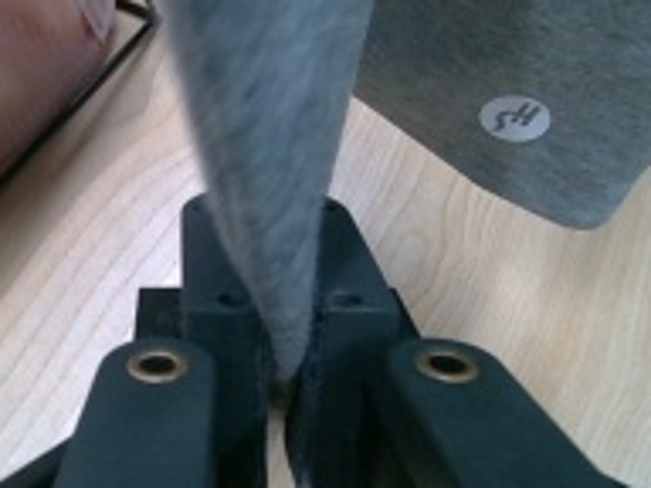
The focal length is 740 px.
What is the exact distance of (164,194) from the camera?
0.894ft

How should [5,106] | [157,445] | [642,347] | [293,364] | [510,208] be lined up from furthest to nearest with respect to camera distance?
[510,208] > [642,347] > [5,106] > [293,364] > [157,445]

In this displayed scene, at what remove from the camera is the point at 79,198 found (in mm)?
266

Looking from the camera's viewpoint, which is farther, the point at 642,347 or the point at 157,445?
the point at 642,347

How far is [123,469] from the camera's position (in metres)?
0.056

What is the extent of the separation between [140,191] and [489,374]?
0.220 m

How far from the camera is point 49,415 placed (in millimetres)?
223

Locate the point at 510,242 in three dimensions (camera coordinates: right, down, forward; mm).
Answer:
(65, -1, 285)

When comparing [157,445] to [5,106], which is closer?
[157,445]

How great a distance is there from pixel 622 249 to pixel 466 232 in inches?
2.23

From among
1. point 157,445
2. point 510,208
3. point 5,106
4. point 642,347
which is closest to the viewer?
point 157,445

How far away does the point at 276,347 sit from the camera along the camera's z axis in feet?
0.279

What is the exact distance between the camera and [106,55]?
30.4cm

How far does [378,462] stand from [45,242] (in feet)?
0.682

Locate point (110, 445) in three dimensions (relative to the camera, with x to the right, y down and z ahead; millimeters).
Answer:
(-18, 16, 58)

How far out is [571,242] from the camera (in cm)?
29.0

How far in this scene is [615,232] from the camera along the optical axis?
0.974ft

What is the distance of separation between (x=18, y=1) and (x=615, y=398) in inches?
9.32

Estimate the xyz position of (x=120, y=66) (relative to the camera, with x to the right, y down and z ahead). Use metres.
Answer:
(-0.088, -0.077, 0.304)

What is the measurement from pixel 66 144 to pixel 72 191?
24 millimetres

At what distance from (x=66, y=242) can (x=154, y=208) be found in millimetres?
35

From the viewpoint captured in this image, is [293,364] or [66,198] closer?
[293,364]

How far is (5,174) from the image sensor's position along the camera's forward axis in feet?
0.872
